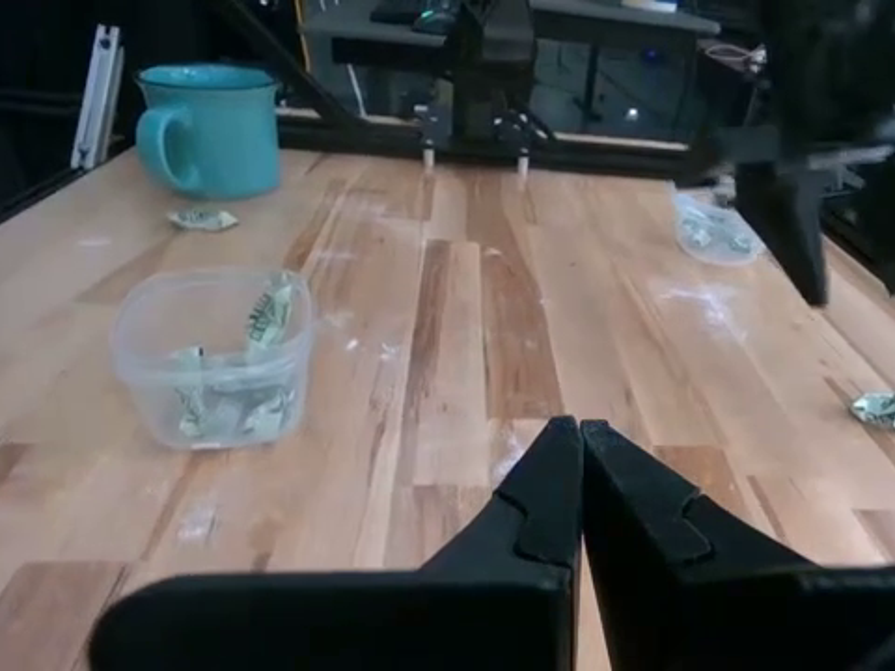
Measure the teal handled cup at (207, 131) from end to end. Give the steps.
Actual size ≈ 11.2 cm
Edges: (137, 131), (276, 131)
Apparent size = 276 - 137 = 139 px
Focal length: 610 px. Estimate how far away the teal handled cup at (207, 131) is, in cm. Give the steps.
Depth = focal length * actual size / apparent size = 610 * 11.2 / 139 = 49.2 cm
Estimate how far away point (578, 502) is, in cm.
7.4
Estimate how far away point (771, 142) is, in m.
0.304
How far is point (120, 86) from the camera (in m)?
0.596
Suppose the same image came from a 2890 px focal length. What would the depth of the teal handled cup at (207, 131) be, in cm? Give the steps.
Depth = focal length * actual size / apparent size = 2890 * 11.2 / 139 = 232.9 cm
